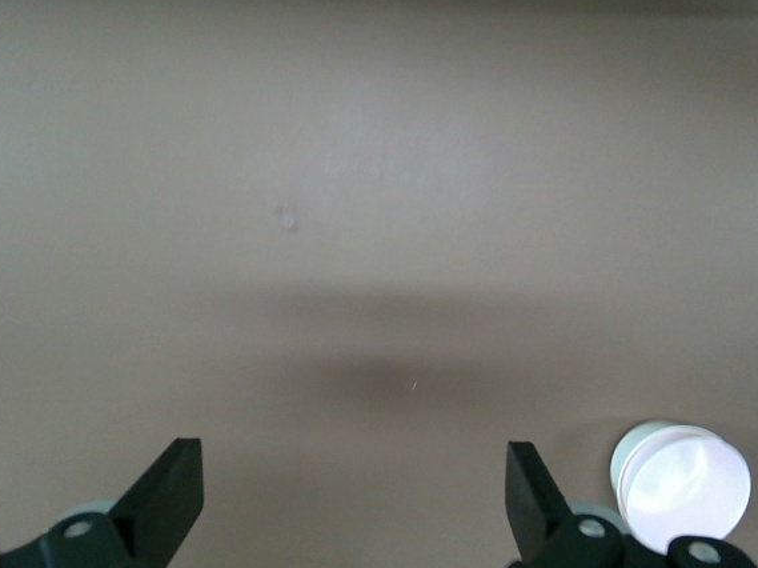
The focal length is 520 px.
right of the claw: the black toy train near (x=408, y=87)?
I don't see any black toy train in this image.
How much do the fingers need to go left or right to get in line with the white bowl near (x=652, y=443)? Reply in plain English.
Close to 26.3 centimeters to the right.
